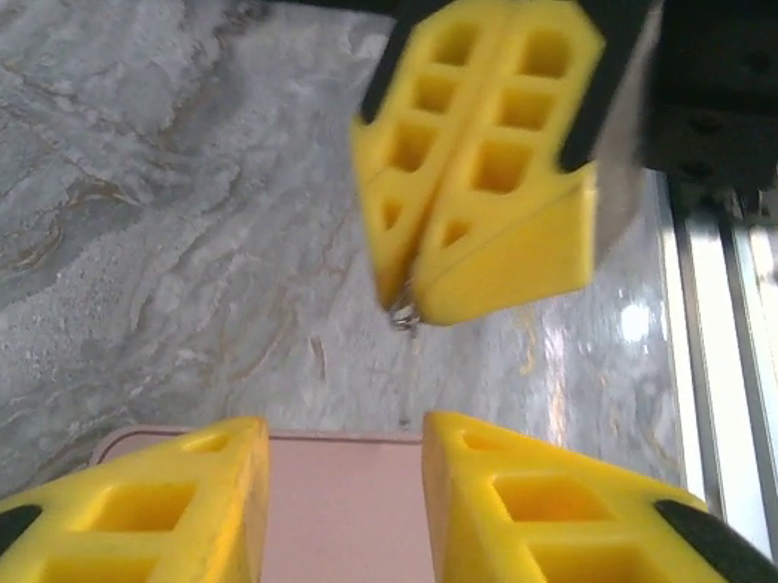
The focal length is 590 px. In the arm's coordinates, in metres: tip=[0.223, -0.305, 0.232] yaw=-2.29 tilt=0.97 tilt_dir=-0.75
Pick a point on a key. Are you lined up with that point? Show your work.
Key: at (405, 313)
Spot straight below the gripper: (331, 511)
Error right in the image: about 0.013 m
Error up in the image: about 0.030 m
Image right, in the arm's axes = (cos(yaw), sin(yaw)) = (cos(-2.29), sin(-2.29)) = (-0.659, -0.752)
Image up, in the arm's axes = (-sin(yaw), cos(yaw)) = (0.752, -0.659)
Move = error right * image right + error up * image up = 0.013 * (-0.659, -0.752) + 0.030 * (0.752, -0.659) = (0.014, -0.030) m
Target = tip + move = (0.223, -0.305) + (0.014, -0.030) = (0.237, -0.335) m
Distance to move = sqrt(0.014^2 + (-0.030)^2) = 0.033 m
Lined up (within 0.02 m)? 0.033 >= 0.02, so no
